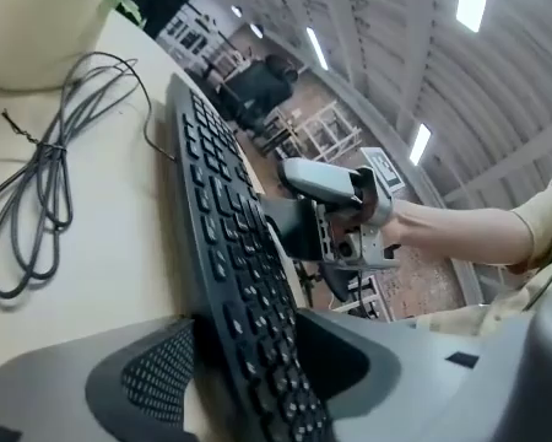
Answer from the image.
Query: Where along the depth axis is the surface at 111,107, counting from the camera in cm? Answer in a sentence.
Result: The surface at 111,107 has a depth from the camera of 10.4cm.
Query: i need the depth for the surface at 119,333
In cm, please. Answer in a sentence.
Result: The surface at 119,333 lies at roughly 6.6cm from the camera.
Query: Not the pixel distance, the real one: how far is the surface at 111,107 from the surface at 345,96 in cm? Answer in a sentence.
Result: Between the surface at 111,107 and the surface at 345,96, the distance is 578.0cm.
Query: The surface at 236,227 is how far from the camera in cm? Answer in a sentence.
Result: The camera is separated from the surface at 236,227 by 14.0cm.
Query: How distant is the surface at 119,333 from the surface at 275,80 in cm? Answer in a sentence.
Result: The distance separating the surface at 275,80 and the surface at 119,333 is roughly 198.2cm.
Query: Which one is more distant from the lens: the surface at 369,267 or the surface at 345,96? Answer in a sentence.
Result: Of the surface at 369,267 and the surface at 345,96, the camera is farther from the surface at 345,96.
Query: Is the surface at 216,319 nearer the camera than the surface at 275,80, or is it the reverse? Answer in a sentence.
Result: Weighing the surface at 216,319 against the surface at 275,80 for camera distance, the nearer is the surface at 216,319.
